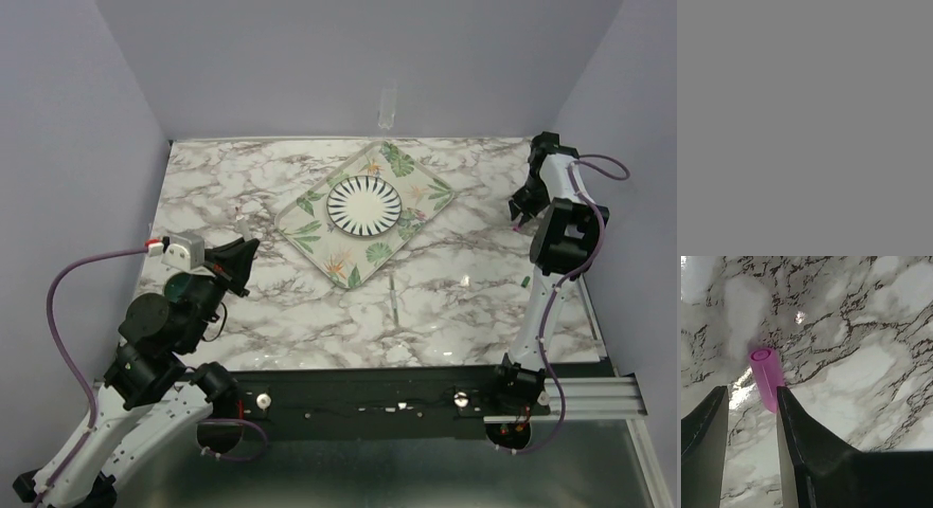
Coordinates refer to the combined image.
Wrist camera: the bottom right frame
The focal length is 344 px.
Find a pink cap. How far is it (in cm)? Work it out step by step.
Pixel: (764, 373)
Edge pixels: (756, 383), (782, 376)
Span in pixels = sqrt((782 - 756)**2 + (383 - 376)**2) = 27 px
Actual span ~ 1.2 cm
Depth = focal length * actual span / span in pixels = 344 * 1.2 / 27 = 15.3 cm
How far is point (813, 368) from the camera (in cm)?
16.3
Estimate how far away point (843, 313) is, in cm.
14.8
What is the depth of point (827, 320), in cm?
14.9
